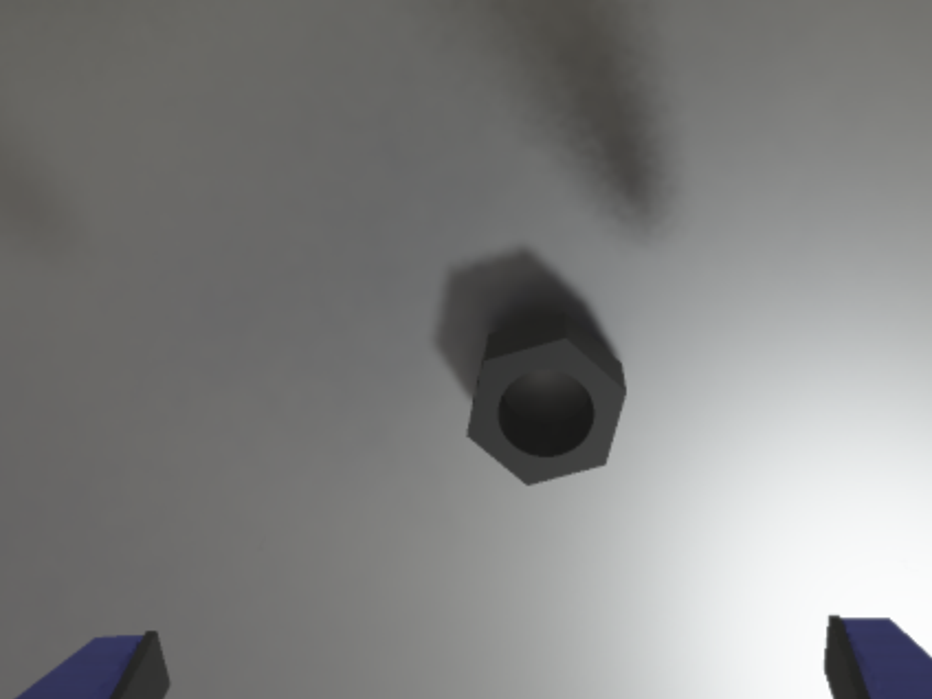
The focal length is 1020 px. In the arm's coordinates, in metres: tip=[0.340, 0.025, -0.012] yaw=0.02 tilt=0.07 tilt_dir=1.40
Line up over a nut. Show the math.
Nut: at (537, 440)
Where the gripper would land: (509, 465)
Error right in the picture ≈ 0.005 m
Error up in the picture ≈ 0.007 m
Picture right, in the arm's axes = (cos(yaw), sin(yaw)) = (cos(0.02), sin(0.02)) = (1.000, 0.020)
Picture up, in the arm's axes = (-sin(yaw), cos(yaw)) = (-0.020, 1.000)
Move = error right × picture right + error up × picture up = 0.005 × (1.000, 0.020) + 0.007 × (-0.020, 1.000) = (0.005, 0.007) m
Target = tip + move = (0.340, 0.025) + (0.005, 0.007) = (0.345, 0.032) m
Length of the move = √(0.005² + 0.007²) = 0.009 m
Lined up already (within 0.02 m)? 0.009 < 0.02, so yes
